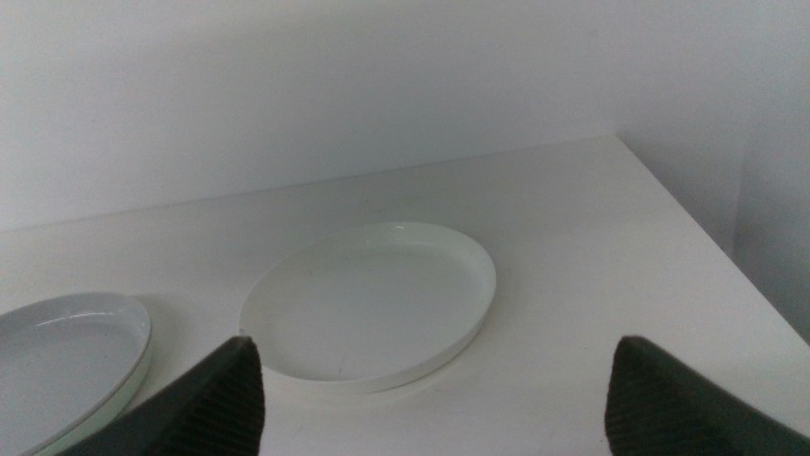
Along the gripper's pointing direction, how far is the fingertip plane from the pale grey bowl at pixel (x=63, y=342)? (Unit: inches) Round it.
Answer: Roughly 11 inches
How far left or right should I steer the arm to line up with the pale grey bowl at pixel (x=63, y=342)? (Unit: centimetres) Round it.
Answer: Left 27 centimetres
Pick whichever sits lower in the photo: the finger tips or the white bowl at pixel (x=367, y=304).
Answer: The finger tips
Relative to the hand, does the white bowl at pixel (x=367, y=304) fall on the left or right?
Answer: Left
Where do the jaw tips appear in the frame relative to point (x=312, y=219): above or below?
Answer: Below
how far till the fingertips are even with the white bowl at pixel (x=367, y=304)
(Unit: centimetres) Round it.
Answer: Roughly 27 centimetres
